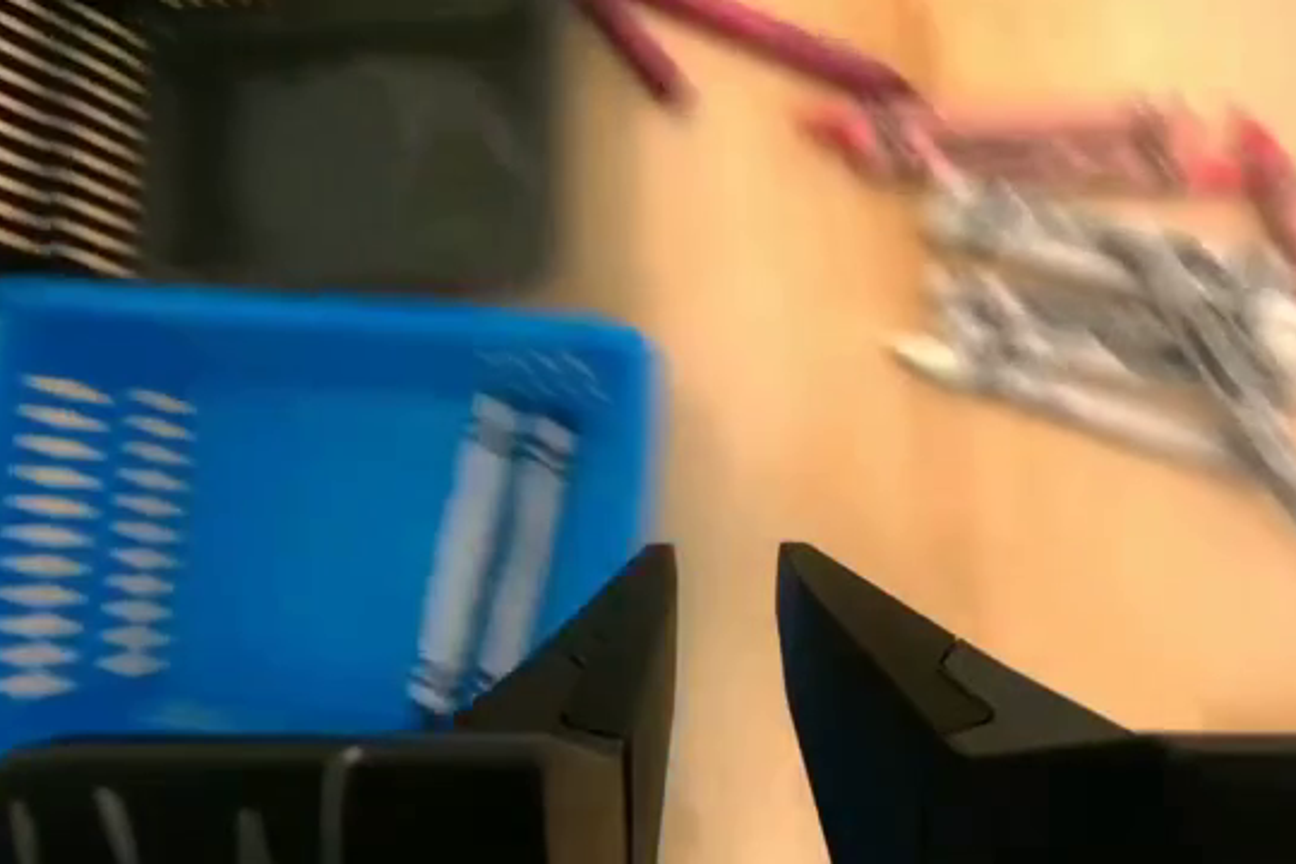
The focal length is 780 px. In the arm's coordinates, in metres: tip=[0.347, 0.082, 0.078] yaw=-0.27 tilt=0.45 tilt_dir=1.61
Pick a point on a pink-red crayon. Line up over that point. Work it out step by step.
Pink-red crayon: pixel (1280, 193)
Going straight down, the gripper lands at: (756, 534)
Error right in the picture: about 0.124 m
Error up in the picture: about 0.081 m
Picture right, in the arm's axes = (cos(yaw), sin(yaw)) = (cos(-0.27), sin(-0.27)) = (0.964, -0.267)
Picture up, in the arm's axes = (-sin(yaw), cos(yaw)) = (0.267, 0.964)
Move = error right * picture right + error up * picture up = 0.124 * (0.964, -0.267) + 0.081 * (0.267, 0.964) = (0.141, 0.045) m
Goal = tip + move = (0.347, 0.082) + (0.141, 0.045) = (0.488, 0.127) m
Distance to move = sqrt(0.141^2 + 0.045^2) = 0.148 m
Lined up already (within 0.02 m)? 0.148 >= 0.02, so no
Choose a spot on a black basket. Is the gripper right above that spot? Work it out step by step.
Black basket: pixel (262, 142)
Going straight down, the gripper lands at: (756, 534)
Error right in the picture: about -0.141 m
Error up in the picture: about 0.111 m
Picture right, in the arm's axes = (cos(yaw), sin(yaw)) = (cos(-0.27), sin(-0.27)) = (0.964, -0.267)
Picture up, in the arm's axes = (-sin(yaw), cos(yaw)) = (0.267, 0.964)
Move = error right * picture right + error up * picture up = -0.141 * (0.964, -0.267) + 0.111 * (0.267, 0.964) = (-0.106, 0.145) m
Goal = tip + move = (0.347, 0.082) + (-0.106, 0.145) = (0.241, 0.227) m
Distance to move = sqrt((-0.106)^2 + 0.145^2) = 0.180 m
Lined up (within 0.02 m)? 0.180 >= 0.02, so no
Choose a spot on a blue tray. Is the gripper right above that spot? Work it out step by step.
Blue tray: pixel (298, 397)
Going straight down, the gripper lands at: (756, 534)
Error right in the picture: about -0.125 m
Error up in the picture: about 0.036 m
Picture right, in the arm's axes = (cos(yaw), sin(yaw)) = (cos(-0.27), sin(-0.27)) = (0.964, -0.267)
Picture up, in the arm's axes = (-sin(yaw), cos(yaw)) = (0.267, 0.964)
Move = error right * picture right + error up * picture up = -0.125 * (0.964, -0.267) + 0.036 * (0.267, 0.964) = (-0.111, 0.068) m
Goal = tip + move = (0.347, 0.082) + (-0.111, 0.068) = (0.236, 0.150) m
Distance to move = sqrt((-0.111)^2 + 0.068^2) = 0.130 m
Lined up (within 0.02 m)? 0.130 >= 0.02, so no
